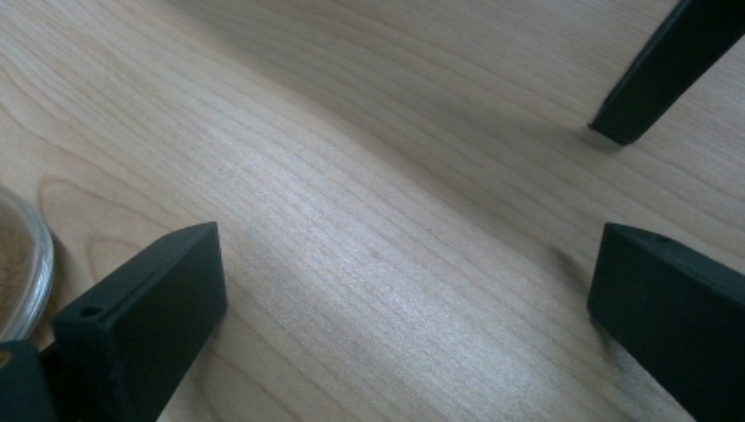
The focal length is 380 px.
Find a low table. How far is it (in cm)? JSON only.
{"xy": [659, 67], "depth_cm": 9.2}
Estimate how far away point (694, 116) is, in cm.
12.0
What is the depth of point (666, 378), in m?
0.067
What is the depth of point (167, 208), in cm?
10.7
